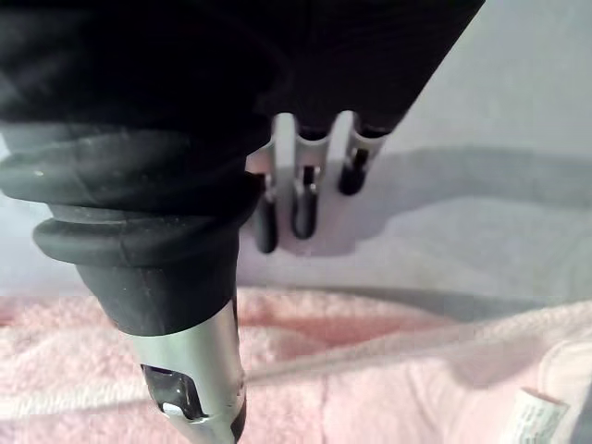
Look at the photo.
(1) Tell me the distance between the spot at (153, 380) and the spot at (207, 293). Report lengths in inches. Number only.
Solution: 1.3
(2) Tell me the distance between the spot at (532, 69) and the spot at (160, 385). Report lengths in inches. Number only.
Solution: 9.0
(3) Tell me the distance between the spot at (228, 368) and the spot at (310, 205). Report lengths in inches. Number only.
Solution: 3.8
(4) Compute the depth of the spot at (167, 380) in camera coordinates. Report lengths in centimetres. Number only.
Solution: 7.7
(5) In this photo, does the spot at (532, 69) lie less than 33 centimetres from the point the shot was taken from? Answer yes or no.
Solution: yes
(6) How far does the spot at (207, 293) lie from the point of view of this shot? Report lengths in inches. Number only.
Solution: 2.7
